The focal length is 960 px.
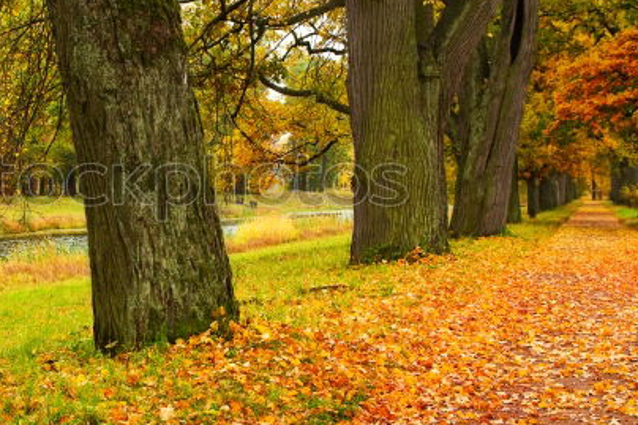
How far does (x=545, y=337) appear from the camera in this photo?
9563 mm

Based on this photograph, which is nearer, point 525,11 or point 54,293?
point 54,293

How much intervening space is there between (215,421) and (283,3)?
47.0 feet

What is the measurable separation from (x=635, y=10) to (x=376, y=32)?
1651 centimetres

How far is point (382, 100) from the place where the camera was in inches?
540

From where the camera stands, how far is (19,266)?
61.3 ft

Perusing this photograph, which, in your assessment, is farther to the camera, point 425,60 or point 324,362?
point 425,60

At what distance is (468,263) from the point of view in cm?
1434

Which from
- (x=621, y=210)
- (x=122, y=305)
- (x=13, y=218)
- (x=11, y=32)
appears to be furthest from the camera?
(x=621, y=210)

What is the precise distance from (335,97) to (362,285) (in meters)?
11.1

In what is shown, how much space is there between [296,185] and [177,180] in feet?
198

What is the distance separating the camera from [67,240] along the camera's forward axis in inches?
1155

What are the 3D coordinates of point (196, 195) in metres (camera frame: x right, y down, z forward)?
(-0.94, -0.13, 7.33)

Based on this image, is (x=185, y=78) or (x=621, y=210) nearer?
(x=185, y=78)

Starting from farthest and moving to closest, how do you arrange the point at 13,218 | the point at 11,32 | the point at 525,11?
1. the point at 13,218
2. the point at 525,11
3. the point at 11,32

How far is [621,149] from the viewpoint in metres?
35.0

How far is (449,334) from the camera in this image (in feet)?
30.1

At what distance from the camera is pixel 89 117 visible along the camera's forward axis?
22.8ft

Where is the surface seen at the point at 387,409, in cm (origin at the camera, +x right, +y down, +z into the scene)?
(44, 134, 678)

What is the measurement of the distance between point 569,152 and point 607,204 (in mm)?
32467

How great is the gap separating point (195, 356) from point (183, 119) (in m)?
1.78

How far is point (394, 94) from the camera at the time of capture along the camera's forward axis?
13.8 meters

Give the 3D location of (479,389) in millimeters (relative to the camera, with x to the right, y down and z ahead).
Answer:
(1149, 1308, 7496)
